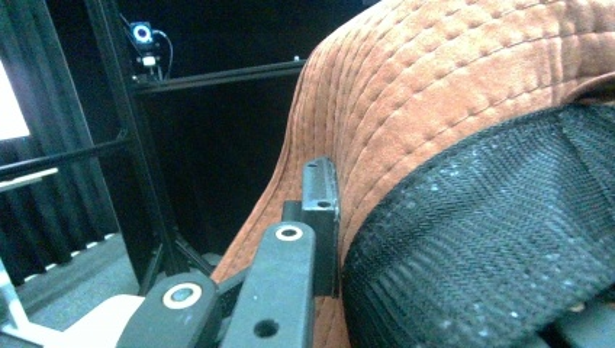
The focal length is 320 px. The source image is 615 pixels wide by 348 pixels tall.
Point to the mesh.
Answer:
[492,239]

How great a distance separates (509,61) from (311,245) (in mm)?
64

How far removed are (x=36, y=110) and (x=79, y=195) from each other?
28.35 inches

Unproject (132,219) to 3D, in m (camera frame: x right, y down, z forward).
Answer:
(-0.778, 0.201, 1.393)

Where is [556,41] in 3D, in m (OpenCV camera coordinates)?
(0.059, -0.032, 0.074)

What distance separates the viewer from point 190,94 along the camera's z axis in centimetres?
138.6

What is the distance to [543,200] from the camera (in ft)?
0.198

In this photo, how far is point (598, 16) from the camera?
7.4cm

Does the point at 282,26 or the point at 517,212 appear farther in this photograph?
the point at 282,26

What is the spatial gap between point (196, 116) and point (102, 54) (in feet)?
1.355

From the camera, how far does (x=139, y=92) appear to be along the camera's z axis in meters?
1.246

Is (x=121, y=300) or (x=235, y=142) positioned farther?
(x=235, y=142)

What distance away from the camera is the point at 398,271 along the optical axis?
67mm

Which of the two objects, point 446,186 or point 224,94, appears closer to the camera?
point 446,186

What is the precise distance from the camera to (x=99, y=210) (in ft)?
7.348

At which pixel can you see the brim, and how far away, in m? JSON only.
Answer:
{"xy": [435, 93], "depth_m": 0.078}

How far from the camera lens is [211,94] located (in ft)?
4.481

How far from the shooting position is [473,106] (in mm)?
75

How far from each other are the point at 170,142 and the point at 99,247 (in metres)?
1.327
